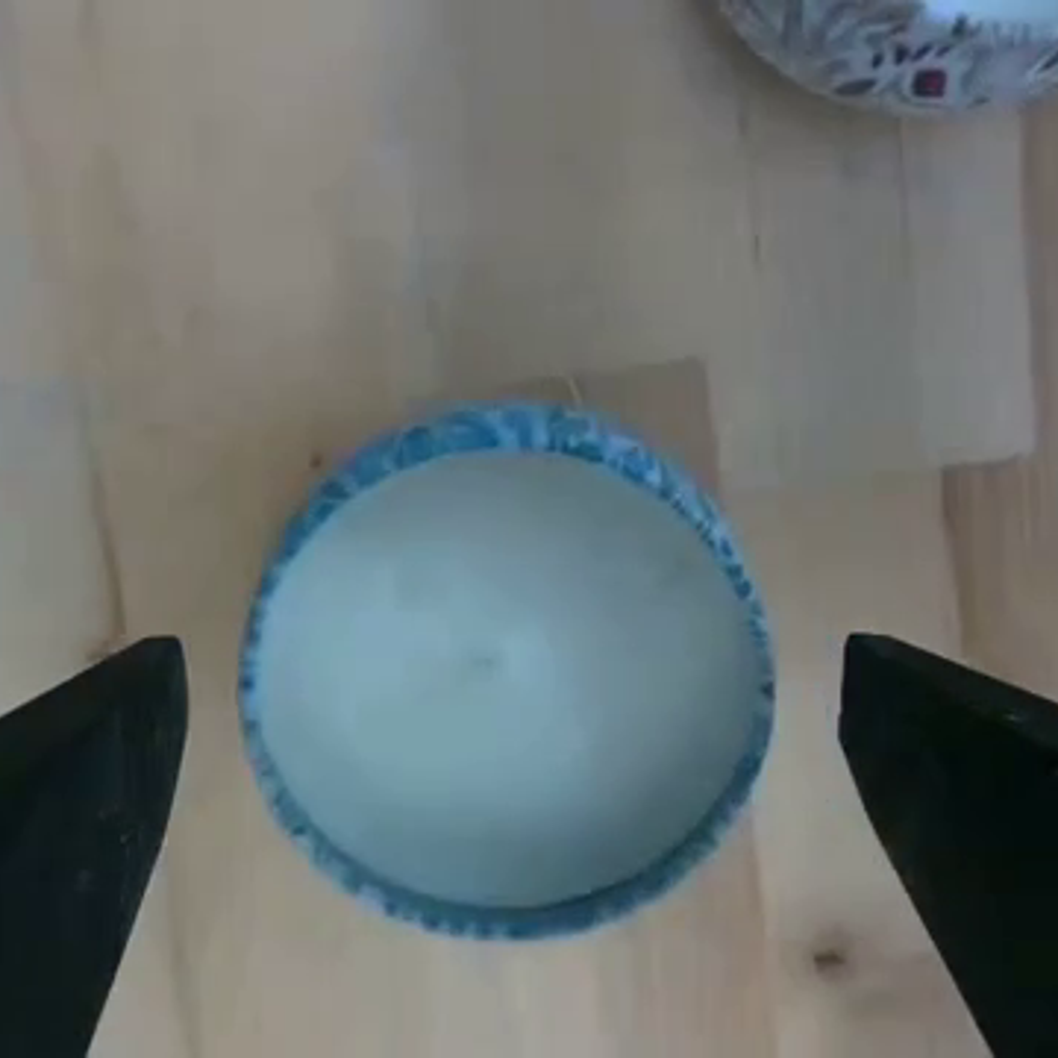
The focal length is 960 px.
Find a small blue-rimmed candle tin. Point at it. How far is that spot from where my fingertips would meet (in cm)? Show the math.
Where the fingertips would meet: at (535, 690), depth ≈ 10.9 cm
Small blue-rimmed candle tin: at (509, 683), depth ≈ 10.8 cm
Forward = object depth − fingertip depth = 10.8 − 10.9 = -0.1 cm
Right of the fingertips ≈ -0.3 cm
Down from the fingertips ≈ -0.1 cm
Straight-line distance = √(forward² + right² + down²) = √((-0.1)² + (-0.3)² + (-0.1)²) = 0.3 cm
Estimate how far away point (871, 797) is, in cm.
10.1
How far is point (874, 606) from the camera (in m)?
0.137
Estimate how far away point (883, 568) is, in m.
0.136
